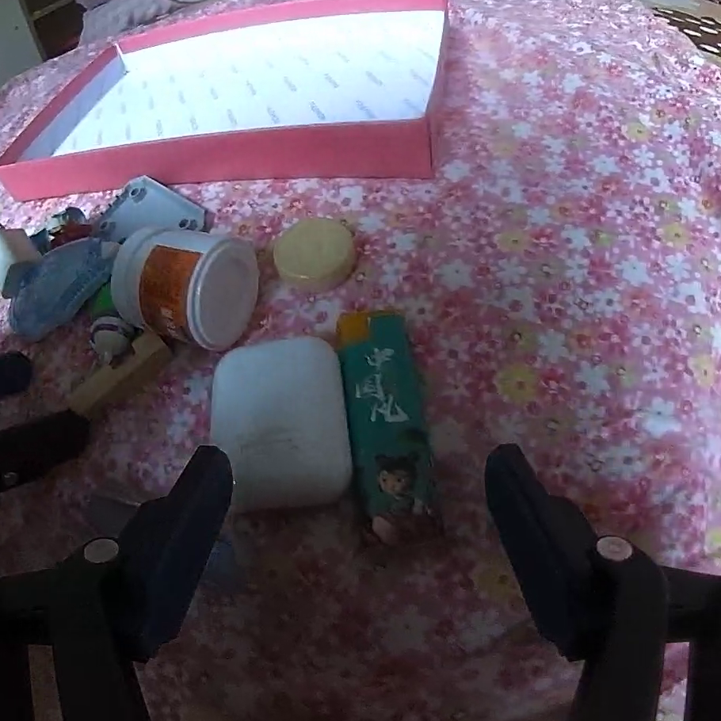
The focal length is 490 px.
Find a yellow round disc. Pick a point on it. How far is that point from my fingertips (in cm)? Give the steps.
Where the fingertips would meet: pixel (364, 462), depth ≈ 12.9 cm
Yellow round disc: pixel (313, 254), depth ≈ 18.3 cm
Ahead = object depth - fingertip depth = 18.3 - 12.9 = 5.4 cm
Right of the fingertips ≈ -1.9 cm
Down from the fingertips ≈ -6.4 cm
Distance = √(ahead² + right² + down²) = √(5.4² + (-1.9)² + (-6.4)²) = 8.6 cm
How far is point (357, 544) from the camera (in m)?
0.13
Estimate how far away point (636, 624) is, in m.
0.05
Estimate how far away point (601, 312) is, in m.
0.16
